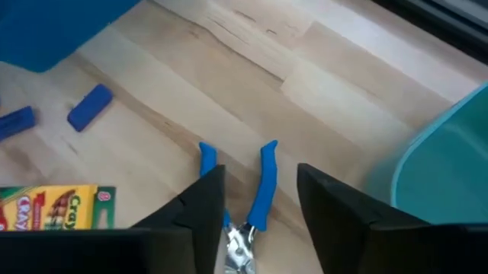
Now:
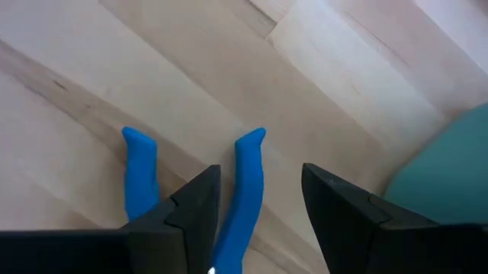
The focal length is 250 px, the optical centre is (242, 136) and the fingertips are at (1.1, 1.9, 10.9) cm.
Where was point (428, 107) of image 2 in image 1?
[396, 122]
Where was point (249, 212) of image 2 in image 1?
[267, 194]
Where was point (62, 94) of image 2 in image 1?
[168, 128]
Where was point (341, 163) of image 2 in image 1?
[333, 162]
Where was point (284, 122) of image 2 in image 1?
[292, 137]
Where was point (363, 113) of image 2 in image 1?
[347, 129]
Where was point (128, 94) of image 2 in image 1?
[201, 126]
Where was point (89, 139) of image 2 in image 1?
[181, 152]
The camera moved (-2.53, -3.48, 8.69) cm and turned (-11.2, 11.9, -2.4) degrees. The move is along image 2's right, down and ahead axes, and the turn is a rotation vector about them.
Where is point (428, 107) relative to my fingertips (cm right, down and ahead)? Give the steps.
In image 1: (396, 122)
Lens distortion: small
Without the rotation = (396, 122) rotated by (11.2, -11.9, 2.4) degrees = (336, 81)
Parallax in x = 336 - 428 = -92 px
Pixels from centre = 336 - 242 = 94 px
Depth = (focal length * move right - pixels from centre * move ahead) / parallax = (250 * (-2.53) - 94 * 8.69) / (-92) = (-632.5 - 816.86) / (-92) = -1449.36 / (-92) = 15.8 cm
Right of the camera ~ 12.0 cm
Down from the camera ~ -1.8 cm
From the fingertips = (right, down, depth) - fingertips = (12.0, -1.8, 15.8) - (1.1, 1.9, 10.9) = (10.9, -3.7, 4.9) cm
Between the fingers? no
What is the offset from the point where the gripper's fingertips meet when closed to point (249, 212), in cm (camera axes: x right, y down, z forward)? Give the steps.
In image 1: (267, 194)
Lens distortion: small
Without the rotation = (267, 194) rotated by (11.2, -11.9, 2.4) degrees = (213, 144)
Parallax in y = 144 - 212 = -68 px
Pixels from centre = 144 - 136 = 8 px
Depth = (focal length * move down - pixels from centre * move ahead) / parallax = (250 * (-3.48) - 8 * 8.69) / (-68) = (-870 - 69.52) / (-68) = -939.52 / (-68) = 13.8 cm
Right of the camera = (x - centre x) * depth / focal length = (249 - 242) * 13.8 / 250 = 0.4 cm
Down from the camera = (y - centre y) * depth / focal length = (212 - 136) * 13.8 / 250 = 4.2 cm
From the fingertips = (right, down, depth) - fingertips = (0.4, 4.2, 13.8) - (1.1, 1.9, 10.9) = (-0.7, 2.3, 2.9) cm
Between the fingers? no
